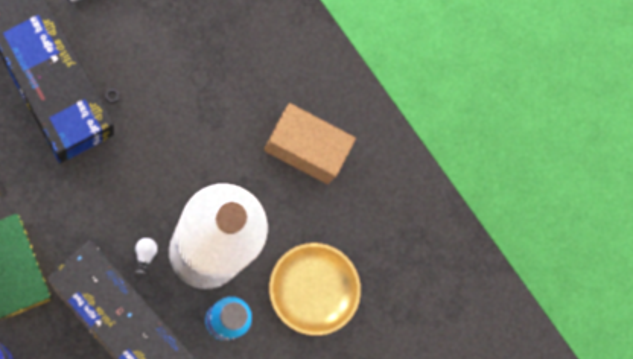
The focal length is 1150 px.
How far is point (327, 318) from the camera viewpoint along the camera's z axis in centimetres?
139.3

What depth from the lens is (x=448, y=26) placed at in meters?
2.313

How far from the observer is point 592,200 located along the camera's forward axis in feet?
7.550

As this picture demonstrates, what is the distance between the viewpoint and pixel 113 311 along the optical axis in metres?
1.154

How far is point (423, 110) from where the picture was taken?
89.52 inches

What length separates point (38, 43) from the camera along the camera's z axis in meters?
1.329

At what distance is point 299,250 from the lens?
138.8 centimetres

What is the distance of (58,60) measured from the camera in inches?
52.33
